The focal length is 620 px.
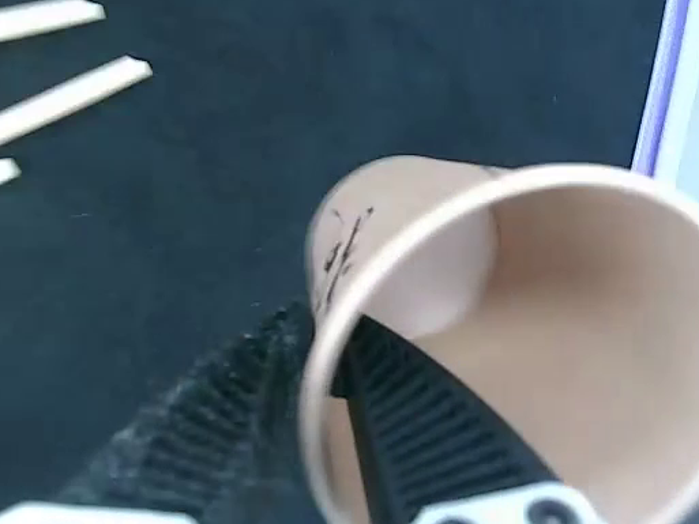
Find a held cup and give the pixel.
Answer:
(548, 315)

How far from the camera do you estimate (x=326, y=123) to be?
212 mm

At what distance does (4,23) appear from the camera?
0.565ft

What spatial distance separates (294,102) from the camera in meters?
0.206

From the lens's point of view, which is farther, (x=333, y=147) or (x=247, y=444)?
(x=333, y=147)

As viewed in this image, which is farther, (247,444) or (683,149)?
(683,149)

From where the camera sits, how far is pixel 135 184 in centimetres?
19.6

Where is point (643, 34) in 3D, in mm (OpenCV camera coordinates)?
(120, -93, 247)

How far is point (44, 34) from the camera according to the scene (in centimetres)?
17.6

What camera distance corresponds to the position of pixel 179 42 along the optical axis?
0.188 metres

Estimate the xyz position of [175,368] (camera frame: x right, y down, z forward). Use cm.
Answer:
(-6.0, 3.6, 21.6)

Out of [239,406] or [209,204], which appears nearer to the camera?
[239,406]

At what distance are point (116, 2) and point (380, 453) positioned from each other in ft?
0.503

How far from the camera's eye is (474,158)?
0.237 meters

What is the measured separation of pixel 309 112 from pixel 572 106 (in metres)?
0.110

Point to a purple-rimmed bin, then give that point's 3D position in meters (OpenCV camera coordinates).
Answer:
[672,56], at (0.133, -0.085, 0.250)

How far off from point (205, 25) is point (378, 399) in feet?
0.449

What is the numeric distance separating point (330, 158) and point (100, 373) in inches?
4.14

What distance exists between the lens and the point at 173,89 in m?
0.192
